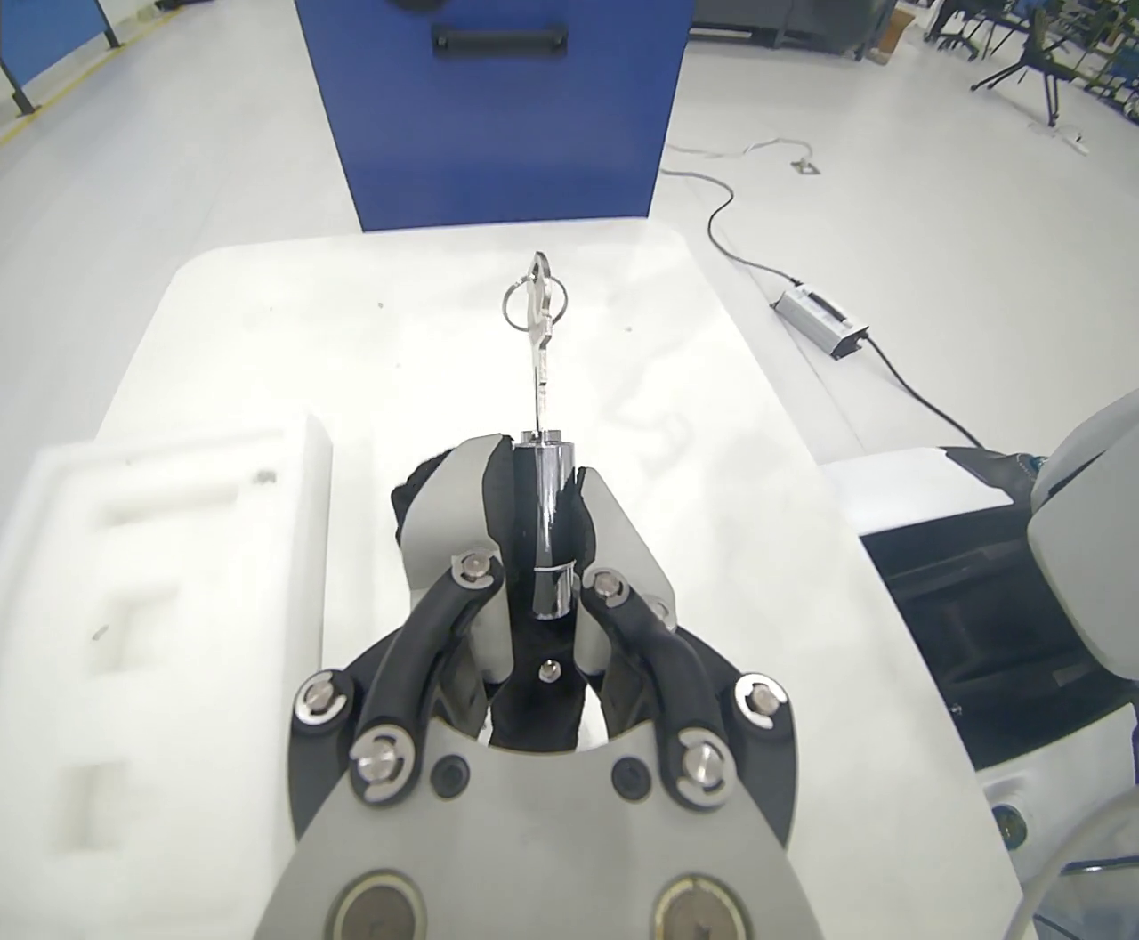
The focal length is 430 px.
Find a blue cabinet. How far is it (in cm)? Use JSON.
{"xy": [491, 105], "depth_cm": 46.8}
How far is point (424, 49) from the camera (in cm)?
42.1
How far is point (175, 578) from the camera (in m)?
0.248
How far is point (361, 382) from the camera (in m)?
0.380
